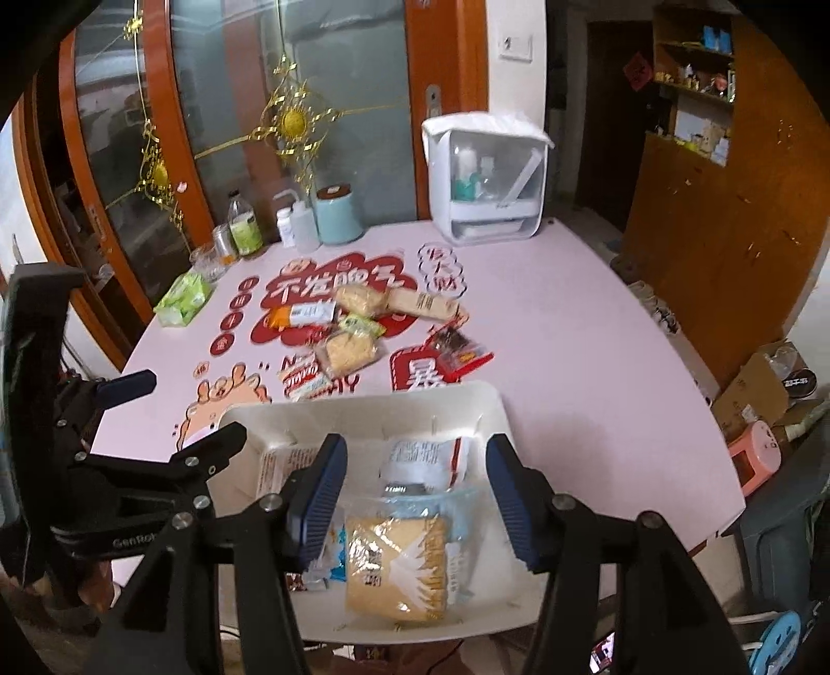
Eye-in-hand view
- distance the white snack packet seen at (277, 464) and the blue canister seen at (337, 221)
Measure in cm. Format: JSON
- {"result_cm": 57.5}
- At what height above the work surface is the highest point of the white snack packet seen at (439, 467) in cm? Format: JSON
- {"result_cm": 5.5}
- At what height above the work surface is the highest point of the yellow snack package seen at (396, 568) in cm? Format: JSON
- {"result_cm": 6.6}
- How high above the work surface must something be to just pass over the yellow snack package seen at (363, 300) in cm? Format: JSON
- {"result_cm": 3.5}
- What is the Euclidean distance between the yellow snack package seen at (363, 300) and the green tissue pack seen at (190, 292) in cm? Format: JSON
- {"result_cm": 44.9}
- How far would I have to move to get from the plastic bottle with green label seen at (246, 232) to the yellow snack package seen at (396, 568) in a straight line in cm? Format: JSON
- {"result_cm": 78.1}
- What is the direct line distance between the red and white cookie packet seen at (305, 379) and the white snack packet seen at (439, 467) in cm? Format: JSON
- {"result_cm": 23.9}
